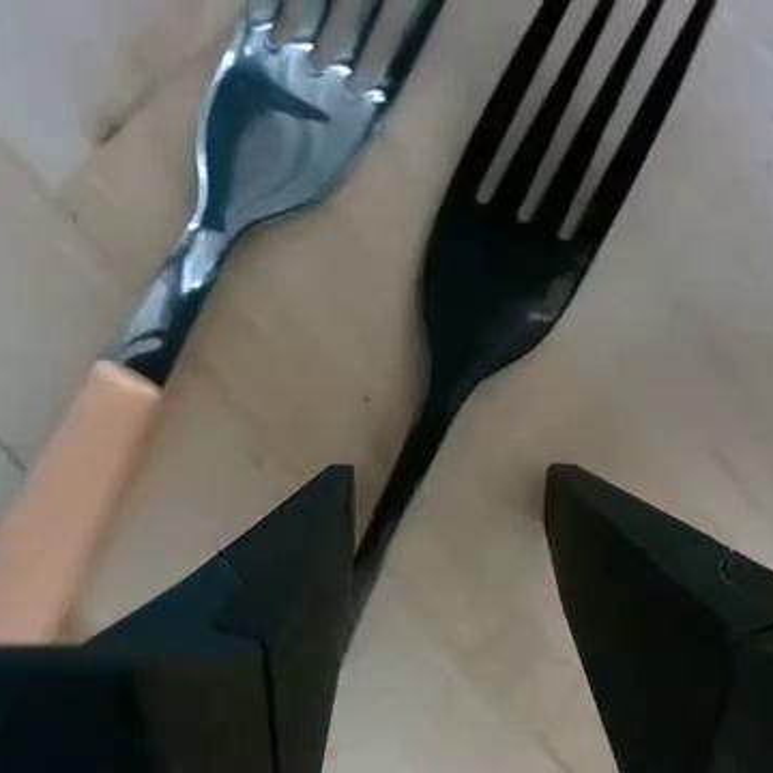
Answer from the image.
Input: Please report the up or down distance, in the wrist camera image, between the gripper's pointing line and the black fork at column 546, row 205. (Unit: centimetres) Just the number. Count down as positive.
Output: -4.5
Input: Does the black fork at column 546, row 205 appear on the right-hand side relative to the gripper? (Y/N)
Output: Y
